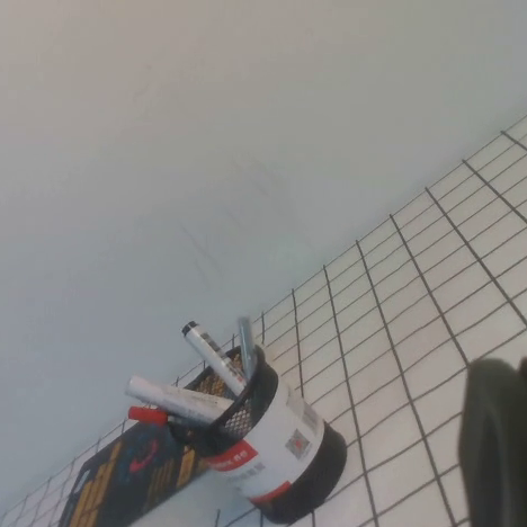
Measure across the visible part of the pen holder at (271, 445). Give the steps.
Real size ≈ 7.6 cm
Opposite edges: (230, 481), (308, 405)
Size in the image = √((308 - 230)² + (481 - 405)²) = 109 px
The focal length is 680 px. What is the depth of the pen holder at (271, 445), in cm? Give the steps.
Distance = focal length · real size / size in the image = 680 · 7.6 / 109 = 47.4 cm
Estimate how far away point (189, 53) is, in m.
0.692
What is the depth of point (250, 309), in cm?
82.7
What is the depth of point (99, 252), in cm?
79.6
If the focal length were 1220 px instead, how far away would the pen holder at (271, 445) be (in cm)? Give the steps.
Distance = focal length · real size / size in the image = 1220 · 7.6 / 109 = 85.1 cm
